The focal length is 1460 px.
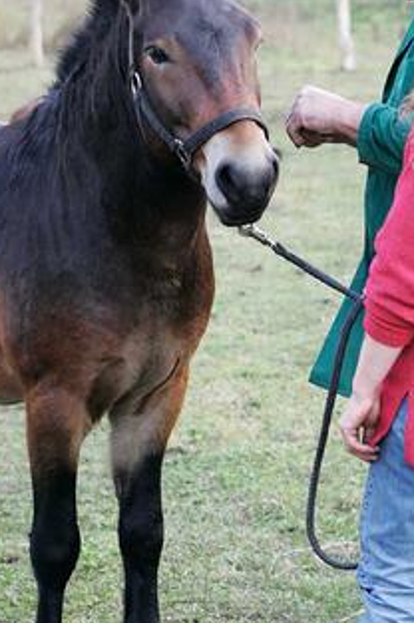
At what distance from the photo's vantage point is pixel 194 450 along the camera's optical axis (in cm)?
612

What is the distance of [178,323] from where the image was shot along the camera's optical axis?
12.2 feet

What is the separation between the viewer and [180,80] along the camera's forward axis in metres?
3.33

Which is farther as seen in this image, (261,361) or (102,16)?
(261,361)

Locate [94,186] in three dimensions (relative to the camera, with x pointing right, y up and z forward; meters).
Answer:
(-0.28, 0.32, 3.67)

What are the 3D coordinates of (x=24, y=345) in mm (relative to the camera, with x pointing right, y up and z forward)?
(-465, -86, 3718)

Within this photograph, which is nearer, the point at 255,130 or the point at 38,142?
the point at 255,130

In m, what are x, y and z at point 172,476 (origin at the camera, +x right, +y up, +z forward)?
(-0.14, -0.66, 5.81)

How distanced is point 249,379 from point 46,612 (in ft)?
11.1

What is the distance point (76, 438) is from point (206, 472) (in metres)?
2.17

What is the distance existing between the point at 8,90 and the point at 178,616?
1430 cm

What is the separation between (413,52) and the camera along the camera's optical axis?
309 cm

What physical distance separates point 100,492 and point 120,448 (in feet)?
5.51

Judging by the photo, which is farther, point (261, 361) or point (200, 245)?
point (261, 361)

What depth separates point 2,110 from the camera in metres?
16.2

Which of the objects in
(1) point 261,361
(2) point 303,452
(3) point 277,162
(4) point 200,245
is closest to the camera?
(3) point 277,162

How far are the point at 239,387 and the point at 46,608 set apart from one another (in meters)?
3.23

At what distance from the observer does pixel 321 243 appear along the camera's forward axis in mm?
10152

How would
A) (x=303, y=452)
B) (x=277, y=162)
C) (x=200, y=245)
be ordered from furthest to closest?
1. (x=303, y=452)
2. (x=200, y=245)
3. (x=277, y=162)

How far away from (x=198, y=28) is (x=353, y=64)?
17.4 m

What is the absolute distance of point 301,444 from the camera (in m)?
6.10

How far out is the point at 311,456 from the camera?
19.5 feet

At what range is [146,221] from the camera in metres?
3.60
